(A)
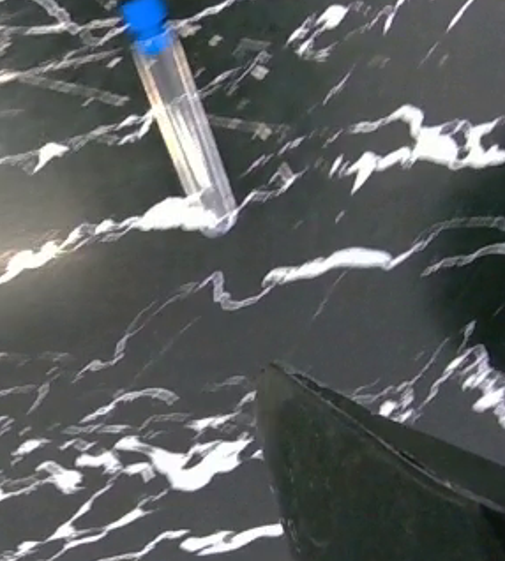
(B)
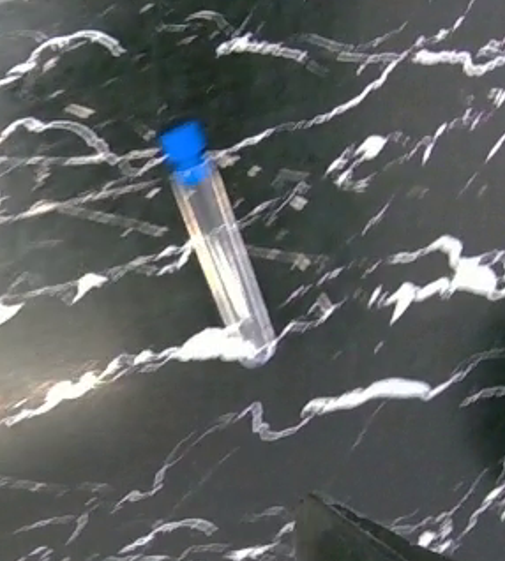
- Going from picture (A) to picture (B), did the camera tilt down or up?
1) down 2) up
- 2)
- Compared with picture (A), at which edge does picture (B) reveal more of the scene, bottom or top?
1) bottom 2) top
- 2)
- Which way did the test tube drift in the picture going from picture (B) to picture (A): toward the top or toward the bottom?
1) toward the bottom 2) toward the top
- 2)
